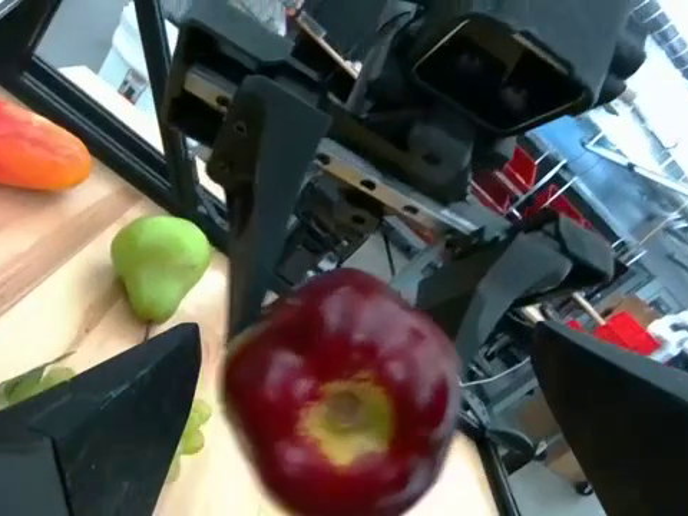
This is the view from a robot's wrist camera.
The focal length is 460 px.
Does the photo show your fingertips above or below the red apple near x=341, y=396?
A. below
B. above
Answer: B
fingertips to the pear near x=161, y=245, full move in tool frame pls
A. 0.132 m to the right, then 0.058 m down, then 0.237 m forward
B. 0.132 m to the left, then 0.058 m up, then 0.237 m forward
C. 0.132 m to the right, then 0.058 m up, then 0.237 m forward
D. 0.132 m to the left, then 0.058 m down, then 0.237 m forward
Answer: D
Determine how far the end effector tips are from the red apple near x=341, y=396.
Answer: 0.016 m
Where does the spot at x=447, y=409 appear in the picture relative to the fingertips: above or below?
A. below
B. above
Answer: A
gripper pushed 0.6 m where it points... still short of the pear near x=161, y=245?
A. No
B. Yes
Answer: A
